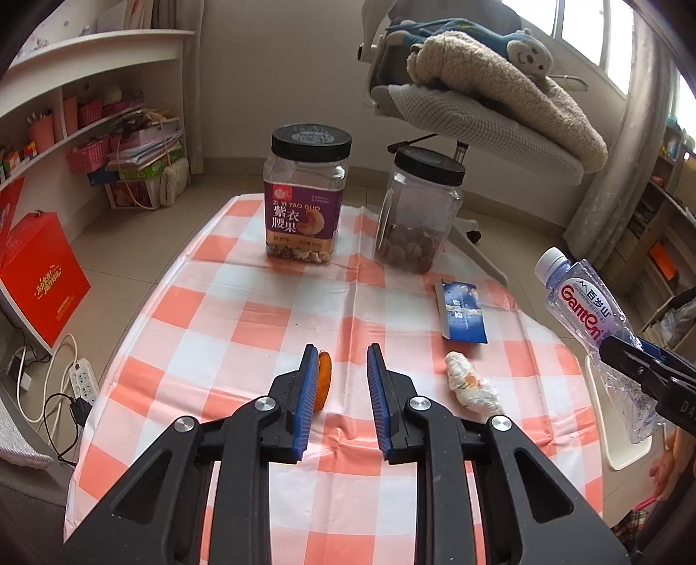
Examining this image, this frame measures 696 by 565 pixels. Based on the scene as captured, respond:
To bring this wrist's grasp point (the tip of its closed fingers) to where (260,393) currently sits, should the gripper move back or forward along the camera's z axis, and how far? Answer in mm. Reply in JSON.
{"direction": "forward", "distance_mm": 98}

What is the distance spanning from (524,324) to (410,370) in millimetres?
205

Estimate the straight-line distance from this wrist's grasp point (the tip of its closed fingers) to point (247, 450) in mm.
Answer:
80

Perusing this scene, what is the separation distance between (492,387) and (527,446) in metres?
0.215

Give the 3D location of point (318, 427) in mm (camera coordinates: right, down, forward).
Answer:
(-21, 122, 213)

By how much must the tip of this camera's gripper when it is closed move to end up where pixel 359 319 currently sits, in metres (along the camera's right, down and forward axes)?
(0.019, 0.001, 0.172)

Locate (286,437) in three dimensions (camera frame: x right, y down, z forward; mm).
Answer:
(-16, 41, 64)

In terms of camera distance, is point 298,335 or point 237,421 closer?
point 237,421

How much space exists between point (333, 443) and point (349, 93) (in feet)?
3.754

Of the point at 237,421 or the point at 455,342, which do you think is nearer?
the point at 237,421

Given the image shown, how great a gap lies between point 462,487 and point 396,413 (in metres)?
0.033

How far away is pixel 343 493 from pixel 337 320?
0.601 ft

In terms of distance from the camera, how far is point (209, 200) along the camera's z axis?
0.967 metres

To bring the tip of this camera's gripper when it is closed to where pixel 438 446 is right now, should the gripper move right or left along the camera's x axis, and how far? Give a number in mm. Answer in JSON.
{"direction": "right", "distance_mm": 24}

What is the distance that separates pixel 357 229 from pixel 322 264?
0.353ft

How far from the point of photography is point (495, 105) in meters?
0.336

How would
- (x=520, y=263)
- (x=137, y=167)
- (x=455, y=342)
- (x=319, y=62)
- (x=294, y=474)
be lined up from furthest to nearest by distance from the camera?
(x=520, y=263), (x=319, y=62), (x=137, y=167), (x=455, y=342), (x=294, y=474)

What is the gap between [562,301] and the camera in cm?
15.5

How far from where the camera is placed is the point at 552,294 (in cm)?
16.3

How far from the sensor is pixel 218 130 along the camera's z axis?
3.174ft

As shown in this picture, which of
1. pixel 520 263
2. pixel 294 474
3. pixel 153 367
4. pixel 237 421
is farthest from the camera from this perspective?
pixel 520 263

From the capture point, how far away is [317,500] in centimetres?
16.6

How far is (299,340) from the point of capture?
27.5 cm

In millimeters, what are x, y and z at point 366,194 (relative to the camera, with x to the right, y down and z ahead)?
(105, -410, 1126)

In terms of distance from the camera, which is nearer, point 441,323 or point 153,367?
point 153,367

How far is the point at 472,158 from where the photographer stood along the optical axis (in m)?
1.028

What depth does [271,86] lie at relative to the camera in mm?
850
